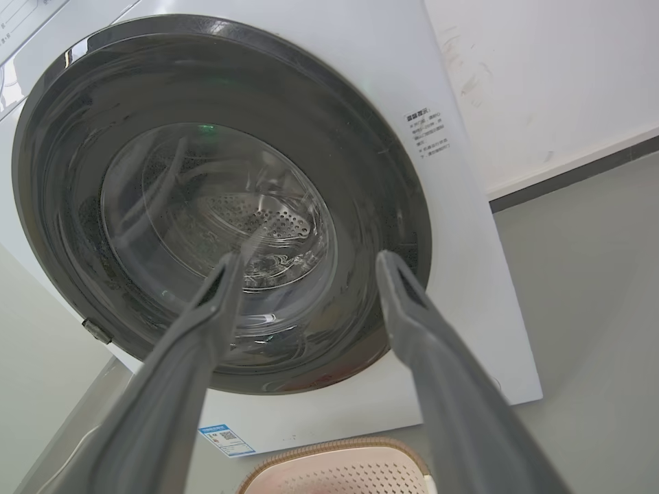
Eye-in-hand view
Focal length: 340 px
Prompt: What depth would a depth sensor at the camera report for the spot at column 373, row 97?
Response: 31.5 centimetres

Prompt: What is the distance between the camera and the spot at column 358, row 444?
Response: 47.0 centimetres

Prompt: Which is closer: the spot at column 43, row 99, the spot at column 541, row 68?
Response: the spot at column 43, row 99

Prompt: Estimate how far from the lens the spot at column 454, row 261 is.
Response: 39.9 centimetres

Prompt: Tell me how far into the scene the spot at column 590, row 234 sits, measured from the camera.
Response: 76.1 centimetres

